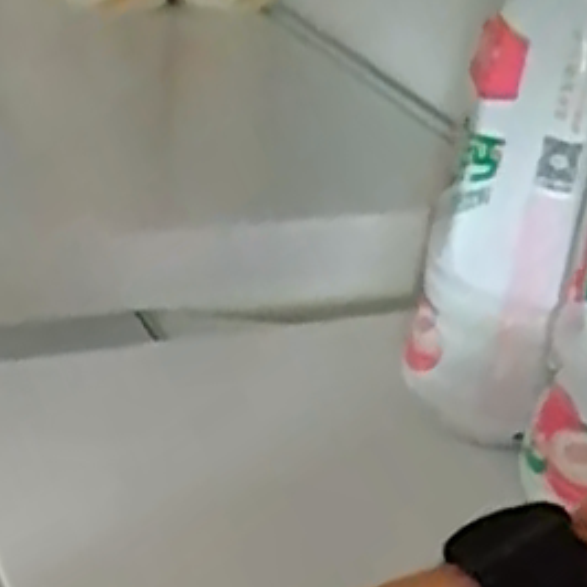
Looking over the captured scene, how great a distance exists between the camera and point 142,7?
777 millimetres

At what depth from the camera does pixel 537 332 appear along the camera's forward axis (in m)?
0.424

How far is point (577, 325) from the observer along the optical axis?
382mm

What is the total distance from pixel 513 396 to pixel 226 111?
458 millimetres

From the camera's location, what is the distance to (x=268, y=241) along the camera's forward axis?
1.772 feet

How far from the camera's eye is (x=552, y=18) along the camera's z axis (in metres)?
0.392

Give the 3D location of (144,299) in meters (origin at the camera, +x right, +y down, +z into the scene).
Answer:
(-0.059, 0.002, 0.526)

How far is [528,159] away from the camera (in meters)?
0.403

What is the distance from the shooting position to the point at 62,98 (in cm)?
80.0

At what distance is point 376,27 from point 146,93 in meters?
0.176

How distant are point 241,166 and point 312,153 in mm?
51

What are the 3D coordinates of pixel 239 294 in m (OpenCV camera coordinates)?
(-0.022, 0.001, 0.543)

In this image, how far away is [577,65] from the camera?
0.387m

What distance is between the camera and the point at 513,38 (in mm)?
399

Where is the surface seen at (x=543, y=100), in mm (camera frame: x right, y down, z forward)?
(74, -57, 395)

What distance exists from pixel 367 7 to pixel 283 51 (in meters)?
0.061
